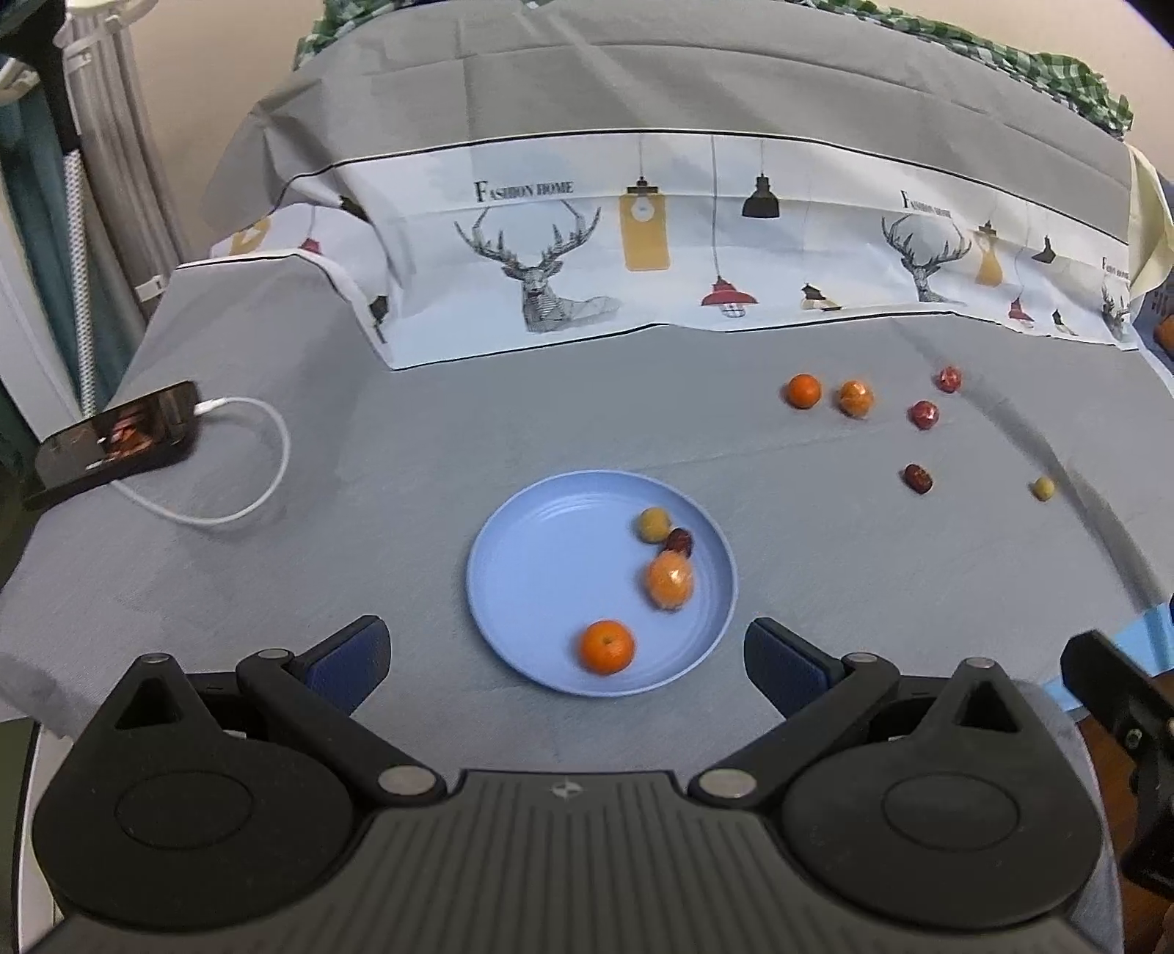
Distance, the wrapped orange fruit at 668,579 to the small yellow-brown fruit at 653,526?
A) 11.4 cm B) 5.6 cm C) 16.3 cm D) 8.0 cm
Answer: B)
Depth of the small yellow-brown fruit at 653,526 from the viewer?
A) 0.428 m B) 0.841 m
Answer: A)
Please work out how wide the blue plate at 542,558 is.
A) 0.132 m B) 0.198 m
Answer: B)
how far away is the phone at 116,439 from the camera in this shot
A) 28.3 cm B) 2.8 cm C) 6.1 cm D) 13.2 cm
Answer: A)
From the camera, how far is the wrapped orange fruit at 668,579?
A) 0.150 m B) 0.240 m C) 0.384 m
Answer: C)
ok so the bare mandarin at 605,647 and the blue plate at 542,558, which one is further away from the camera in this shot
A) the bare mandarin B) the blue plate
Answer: B)
